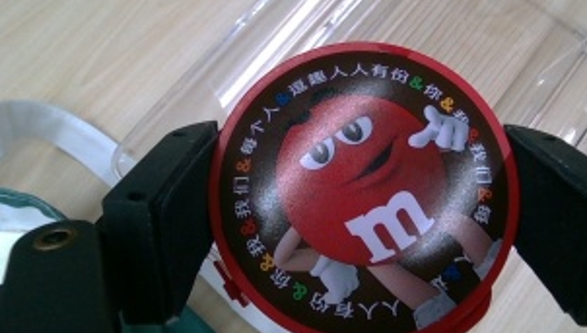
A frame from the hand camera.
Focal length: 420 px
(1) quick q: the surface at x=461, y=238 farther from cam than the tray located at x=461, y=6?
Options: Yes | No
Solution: No
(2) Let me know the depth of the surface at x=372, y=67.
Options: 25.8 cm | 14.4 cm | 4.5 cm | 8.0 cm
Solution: 8.0 cm
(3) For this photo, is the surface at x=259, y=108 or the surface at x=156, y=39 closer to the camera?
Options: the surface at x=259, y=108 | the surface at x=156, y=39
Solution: the surface at x=259, y=108
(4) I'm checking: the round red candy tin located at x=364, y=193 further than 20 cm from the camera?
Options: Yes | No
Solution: No
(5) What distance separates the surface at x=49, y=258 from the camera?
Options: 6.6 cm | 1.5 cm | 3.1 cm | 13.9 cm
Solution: 6.6 cm
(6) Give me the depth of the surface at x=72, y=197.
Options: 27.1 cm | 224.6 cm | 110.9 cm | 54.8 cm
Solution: 27.1 cm
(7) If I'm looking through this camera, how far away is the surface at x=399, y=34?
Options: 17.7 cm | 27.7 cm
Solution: 27.7 cm
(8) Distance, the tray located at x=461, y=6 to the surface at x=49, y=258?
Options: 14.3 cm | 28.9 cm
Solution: 28.9 cm
